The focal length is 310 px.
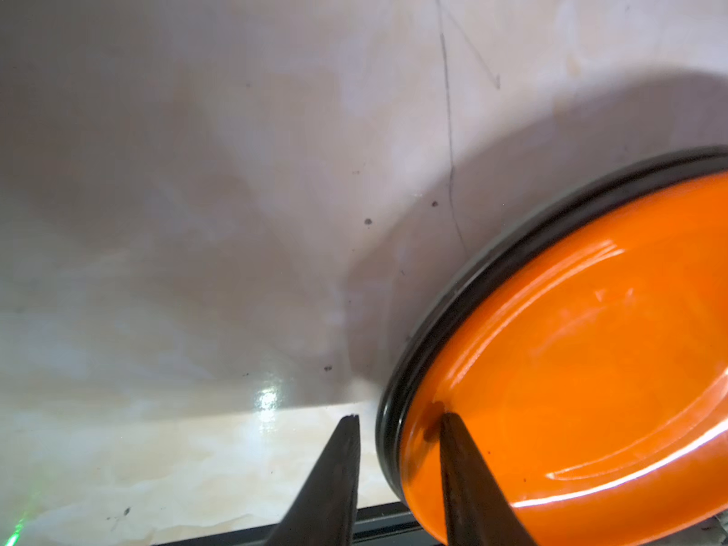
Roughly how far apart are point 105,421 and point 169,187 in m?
0.07

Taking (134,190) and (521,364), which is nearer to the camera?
(134,190)

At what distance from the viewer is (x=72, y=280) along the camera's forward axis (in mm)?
77

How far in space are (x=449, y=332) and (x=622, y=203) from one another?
0.05 m

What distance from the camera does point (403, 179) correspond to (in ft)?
0.24

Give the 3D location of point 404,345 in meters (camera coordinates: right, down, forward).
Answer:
(0.014, 0.022, 0.098)

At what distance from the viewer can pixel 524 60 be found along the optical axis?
61 millimetres

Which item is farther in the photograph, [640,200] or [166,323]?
[166,323]

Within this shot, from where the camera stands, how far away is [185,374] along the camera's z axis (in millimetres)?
94

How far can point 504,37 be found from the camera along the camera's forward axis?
0.194 ft

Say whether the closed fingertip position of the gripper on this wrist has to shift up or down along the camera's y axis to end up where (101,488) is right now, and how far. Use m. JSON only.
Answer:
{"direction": "down", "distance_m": 0.019}

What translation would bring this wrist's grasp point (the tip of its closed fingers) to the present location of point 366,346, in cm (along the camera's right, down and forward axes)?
(-0.8, -2.6, 0.2)

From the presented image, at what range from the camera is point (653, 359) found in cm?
9.3

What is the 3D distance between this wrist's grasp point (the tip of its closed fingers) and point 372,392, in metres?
0.02

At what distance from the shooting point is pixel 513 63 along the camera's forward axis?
6.2 centimetres

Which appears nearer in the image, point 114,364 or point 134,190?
point 134,190

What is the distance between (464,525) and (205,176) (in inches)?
3.49

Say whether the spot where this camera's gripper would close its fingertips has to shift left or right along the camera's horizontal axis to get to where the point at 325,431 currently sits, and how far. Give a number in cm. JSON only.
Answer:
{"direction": "left", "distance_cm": 2.3}

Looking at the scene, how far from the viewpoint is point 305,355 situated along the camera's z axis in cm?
9.6

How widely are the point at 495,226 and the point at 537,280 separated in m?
0.02

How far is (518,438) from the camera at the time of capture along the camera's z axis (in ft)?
0.34

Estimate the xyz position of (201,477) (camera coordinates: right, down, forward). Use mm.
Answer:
(-57, 68, 118)

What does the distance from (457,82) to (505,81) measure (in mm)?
11

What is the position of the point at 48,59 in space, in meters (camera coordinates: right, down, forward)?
(-0.053, -0.034, 0.057)

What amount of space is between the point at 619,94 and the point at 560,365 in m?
0.07
